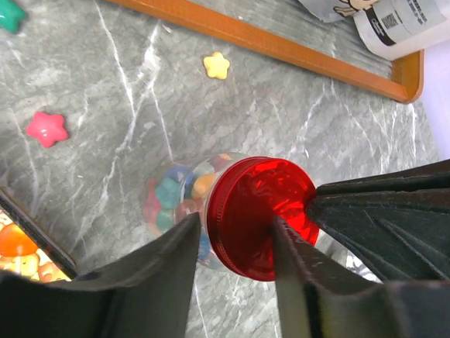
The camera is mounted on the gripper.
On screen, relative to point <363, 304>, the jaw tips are higher.
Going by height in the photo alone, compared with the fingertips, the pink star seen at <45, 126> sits higher.
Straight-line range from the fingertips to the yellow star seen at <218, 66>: 0.17 metres.
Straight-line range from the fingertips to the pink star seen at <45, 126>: 0.15 metres.
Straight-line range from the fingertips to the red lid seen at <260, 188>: 0.02 metres.
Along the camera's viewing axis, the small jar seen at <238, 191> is 0.14 metres out.
